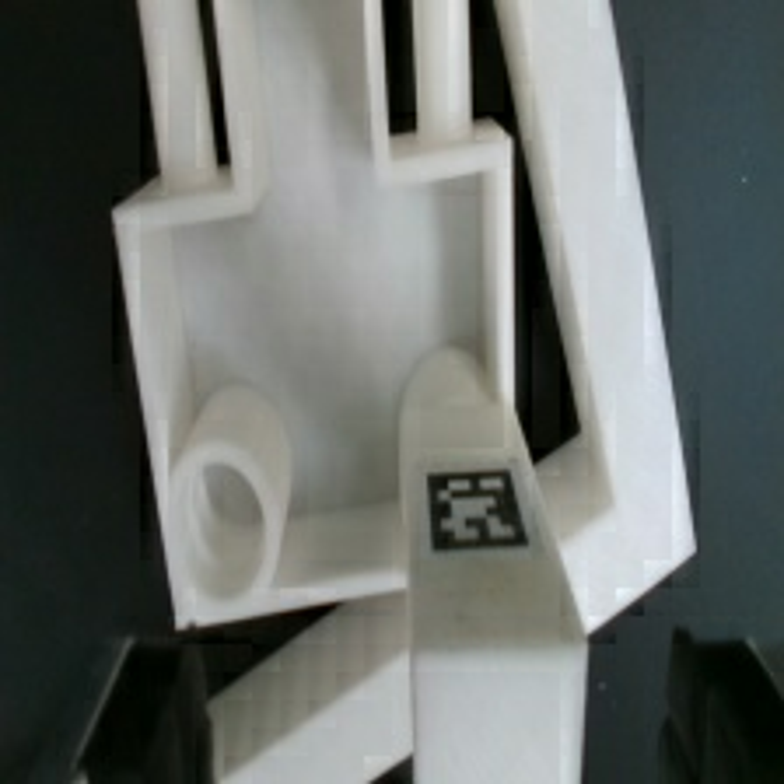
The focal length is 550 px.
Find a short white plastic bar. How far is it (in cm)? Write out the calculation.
Position in the image: (439, 96)
Opposite edges: (419, 72), (468, 70)
Apparent size = √((468 - 419)² + (72 - 70)²) = 49 px
Actual size ≈ 1.3 cm
Depth = focal length × actual size / apparent size = 550 × 1.3 / 49 = 14.6 cm
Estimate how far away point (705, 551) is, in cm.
20.0
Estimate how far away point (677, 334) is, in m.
0.184
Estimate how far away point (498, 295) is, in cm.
15.2
